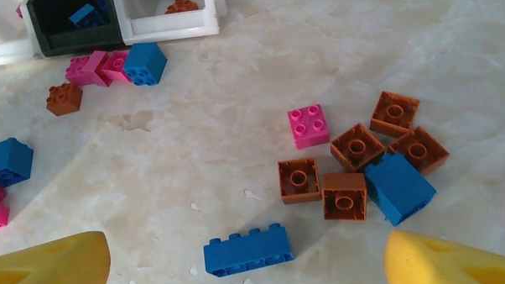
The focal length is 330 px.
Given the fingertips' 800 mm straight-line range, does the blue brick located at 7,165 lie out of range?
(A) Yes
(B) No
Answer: B
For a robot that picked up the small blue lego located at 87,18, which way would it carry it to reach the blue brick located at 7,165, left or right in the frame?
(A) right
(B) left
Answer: B
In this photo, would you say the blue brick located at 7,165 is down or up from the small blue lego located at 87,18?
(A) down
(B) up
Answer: A
